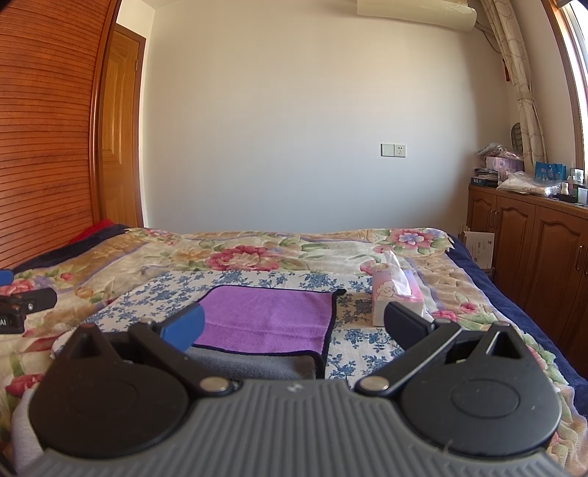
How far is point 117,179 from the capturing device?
1620 mm

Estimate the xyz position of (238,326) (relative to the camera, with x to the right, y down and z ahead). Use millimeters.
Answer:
(-97, 147, 443)

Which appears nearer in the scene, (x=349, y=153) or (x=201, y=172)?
(x=349, y=153)

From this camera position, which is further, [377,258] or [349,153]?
[349,153]

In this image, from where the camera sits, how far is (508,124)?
1416mm

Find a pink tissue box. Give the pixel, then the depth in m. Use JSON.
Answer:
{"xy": [391, 294], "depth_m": 0.439}

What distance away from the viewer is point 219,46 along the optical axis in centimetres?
158.0

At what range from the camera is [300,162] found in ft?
5.719

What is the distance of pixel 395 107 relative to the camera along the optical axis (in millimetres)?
1558

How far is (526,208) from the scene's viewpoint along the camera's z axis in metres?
0.952

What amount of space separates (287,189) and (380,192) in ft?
2.027

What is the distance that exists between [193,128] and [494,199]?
6.723ft

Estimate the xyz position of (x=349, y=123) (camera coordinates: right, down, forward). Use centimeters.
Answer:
(35.0, -75.8, 163.3)

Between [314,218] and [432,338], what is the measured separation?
1759 millimetres

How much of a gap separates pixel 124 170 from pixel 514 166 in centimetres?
264.5

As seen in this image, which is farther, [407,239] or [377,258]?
[407,239]

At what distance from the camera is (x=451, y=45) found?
1.347 meters

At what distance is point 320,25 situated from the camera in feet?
4.783
